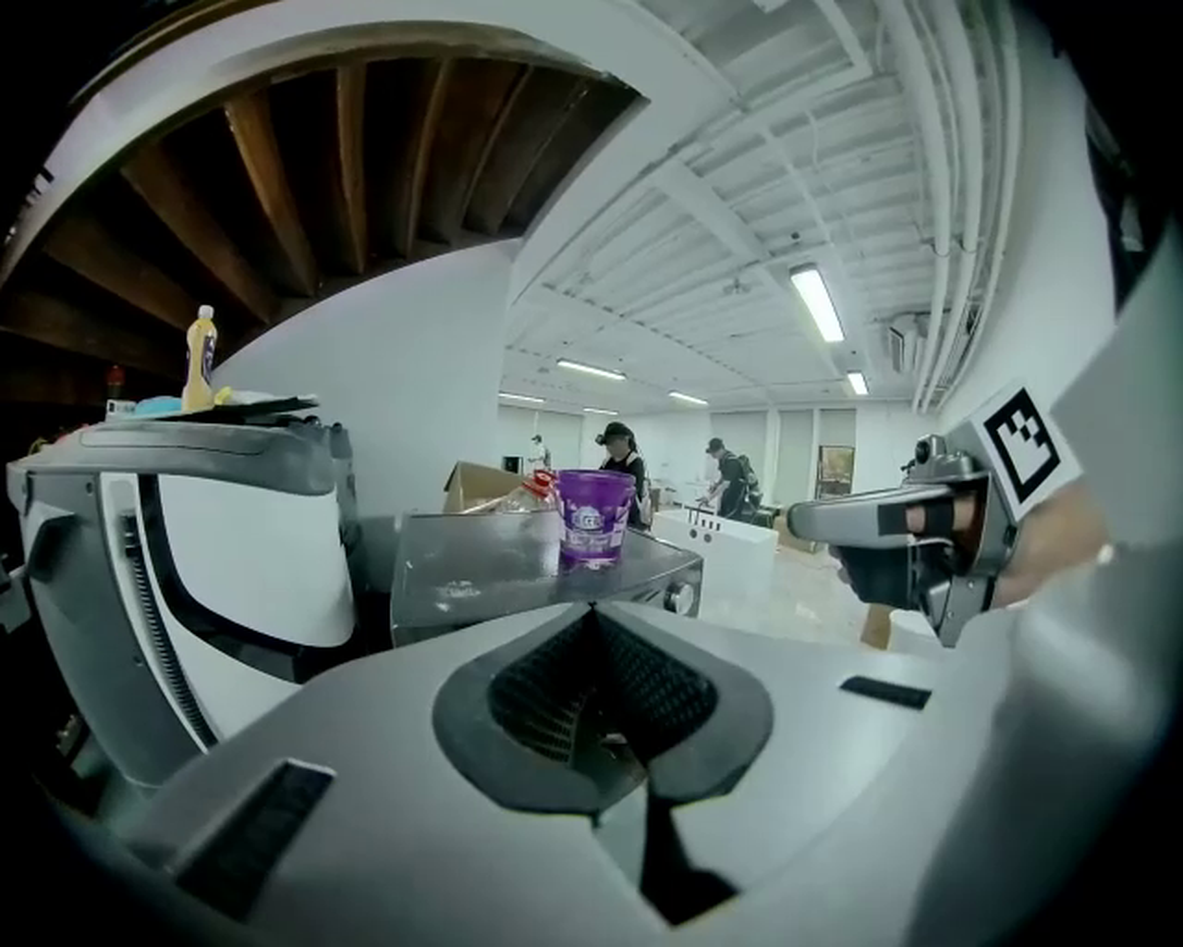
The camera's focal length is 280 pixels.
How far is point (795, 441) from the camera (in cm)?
475.9
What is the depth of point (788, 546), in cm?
393.1
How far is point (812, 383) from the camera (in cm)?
382.3
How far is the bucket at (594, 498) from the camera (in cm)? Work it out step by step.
True span ~ 12.8 cm
Edge pixels: (562, 518), (627, 518)
Span in the image = 627 - 562 = 65 px
Depth = focal length * true span / span in the image = 280 * 12.8 / 65 = 55.1 cm
